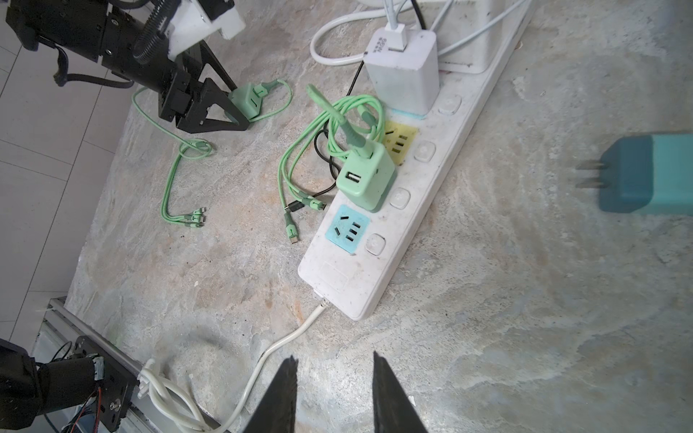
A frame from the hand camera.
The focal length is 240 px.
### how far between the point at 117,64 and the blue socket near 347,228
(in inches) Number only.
11.4

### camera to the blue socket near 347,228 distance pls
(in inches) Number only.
8.8

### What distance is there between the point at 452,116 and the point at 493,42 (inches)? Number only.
2.0

